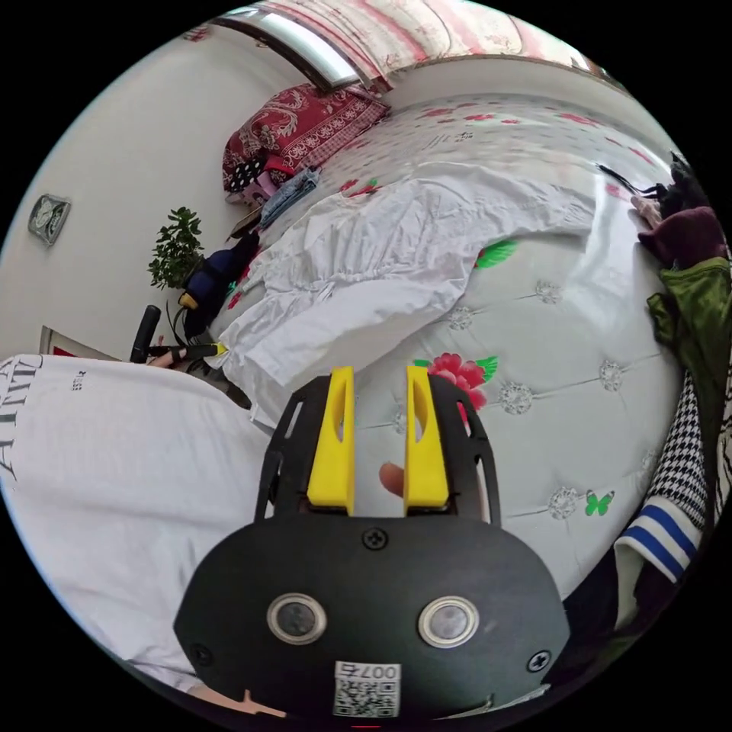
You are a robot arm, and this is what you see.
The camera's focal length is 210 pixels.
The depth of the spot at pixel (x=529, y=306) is 9.2 in.
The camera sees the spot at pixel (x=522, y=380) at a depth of 8.6 in.
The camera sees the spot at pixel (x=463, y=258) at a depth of 11.6 in.
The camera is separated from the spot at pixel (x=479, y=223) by 11.9 in.
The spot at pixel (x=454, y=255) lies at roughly 11.9 in from the camera.
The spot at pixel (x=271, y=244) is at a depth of 31.0 in.
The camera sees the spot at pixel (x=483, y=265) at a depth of 11.1 in.
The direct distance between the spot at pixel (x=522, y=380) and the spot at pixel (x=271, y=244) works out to 39.9 in.
